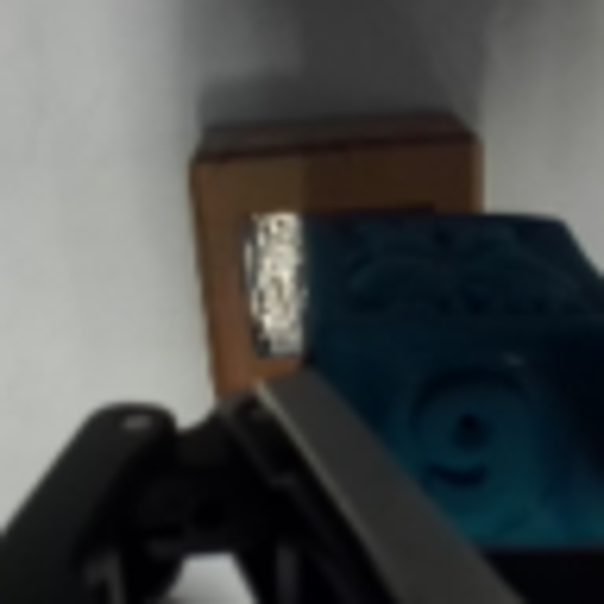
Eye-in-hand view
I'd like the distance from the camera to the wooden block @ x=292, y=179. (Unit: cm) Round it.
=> 22 centimeters
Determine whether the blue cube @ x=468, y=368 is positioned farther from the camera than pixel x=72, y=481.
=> yep
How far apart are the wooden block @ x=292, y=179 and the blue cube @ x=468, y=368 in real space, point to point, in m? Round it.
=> 0.11 meters
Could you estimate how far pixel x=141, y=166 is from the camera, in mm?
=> 257 millimeters
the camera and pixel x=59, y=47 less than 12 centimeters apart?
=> nope
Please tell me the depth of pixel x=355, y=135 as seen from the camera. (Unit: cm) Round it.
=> 23 centimeters
